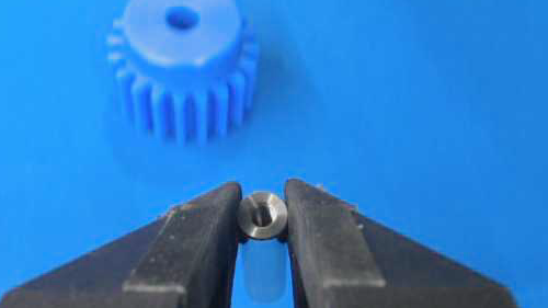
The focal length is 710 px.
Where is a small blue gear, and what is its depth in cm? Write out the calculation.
Pixel: (181, 44)
Edges: (109, 60), (258, 60)
Size in the image = 258 − 109 = 149 px
True size ≈ 6.2 cm
Depth = focal length × true size ÷ size in the image = 710 × 6.2 ÷ 149 = 29.5 cm
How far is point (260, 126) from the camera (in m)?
0.319
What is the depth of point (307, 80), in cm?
33.6
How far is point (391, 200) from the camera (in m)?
0.301
